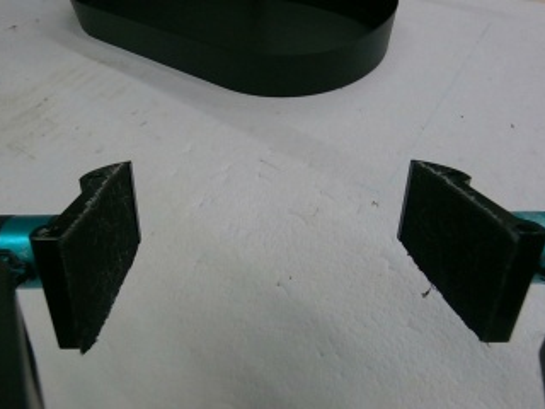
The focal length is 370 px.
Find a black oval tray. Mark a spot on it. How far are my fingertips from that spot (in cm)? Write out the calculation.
Where the fingertips would meet: at (269, 225), depth ≈ 11.2 cm
Black oval tray: at (283, 34), depth ≈ 29.2 cm
Ahead = object depth − fingertip depth = 29.2 − 11.2 = 18.0 cm
Right of the fingertips ≈ 2.6 cm
Down from the fingertips ≈ -14.0 cm
Distance = √(ahead² + right² + down²) = √(18.0² + 2.6² + (-14.0)²) = 23.0 cm
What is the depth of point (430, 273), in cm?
9.6
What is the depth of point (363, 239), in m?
0.17
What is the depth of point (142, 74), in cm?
27.4
